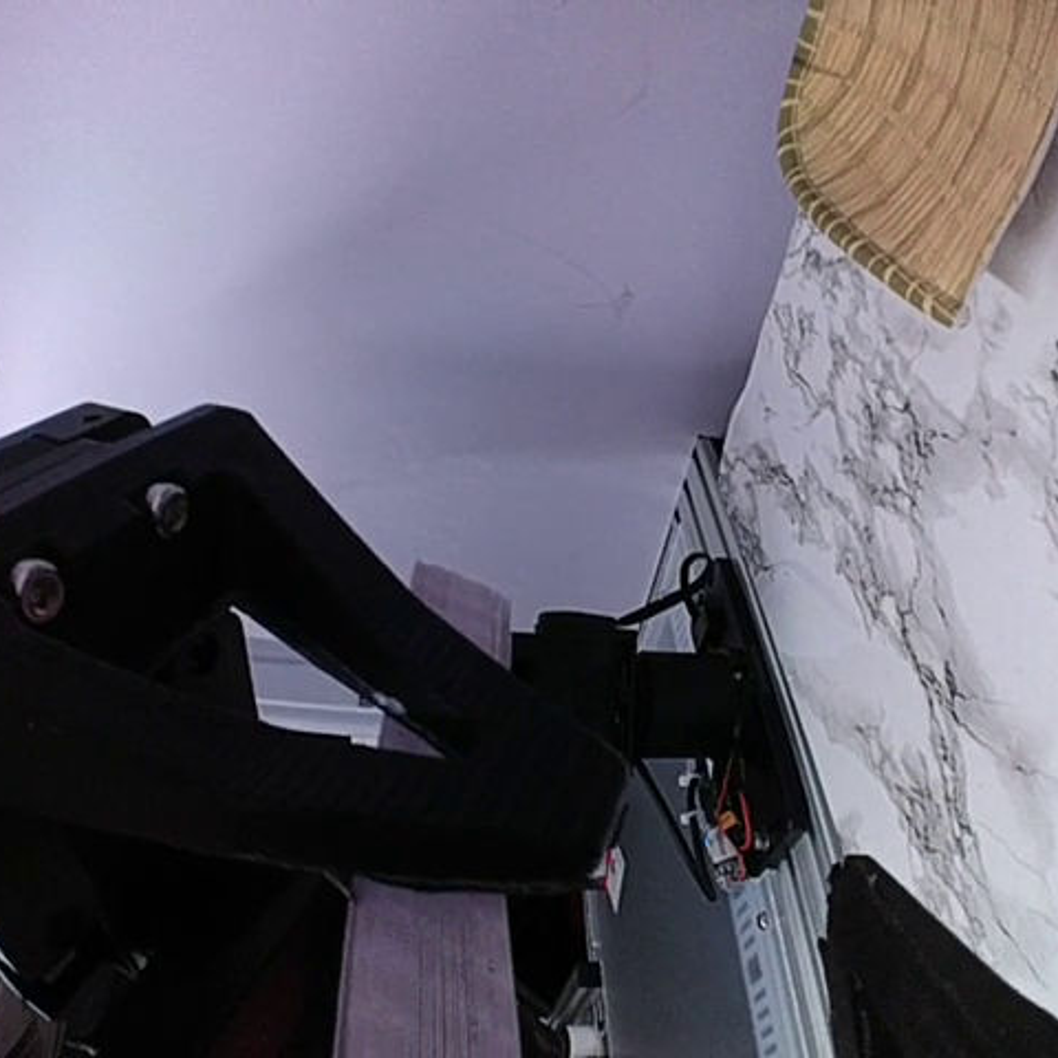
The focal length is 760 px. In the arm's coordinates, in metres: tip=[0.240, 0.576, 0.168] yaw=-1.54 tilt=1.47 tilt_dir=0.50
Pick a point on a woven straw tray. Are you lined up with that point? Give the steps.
Woven straw tray: pixel (935, 133)
Where the gripper would land if it went straight down: (593, 908)
Error right in the image ~ 0.025 m
Error up in the image ~ 0.260 m
Image right, in the arm's axes = (cos(yaw), sin(yaw)) = (cos(-1.54), sin(-1.54)) = (0.031, -1.000)
Image up, in the arm's axes = (-sin(yaw), cos(yaw)) = (1.000, 0.031)
Move = error right * image right + error up * image up = 0.025 * (0.031, -1.000) + 0.260 * (1.000, 0.031) = (0.261, -0.017) m
New position = tip + move = (0.240, 0.576) + (0.261, -0.017) = (0.501, 0.559) m
Distance to move = sqrt(0.261**2 + (-0.017)**2) = 0.262 m
Lined up (within 0.02 m)? 0.262 >= 0.02, so no
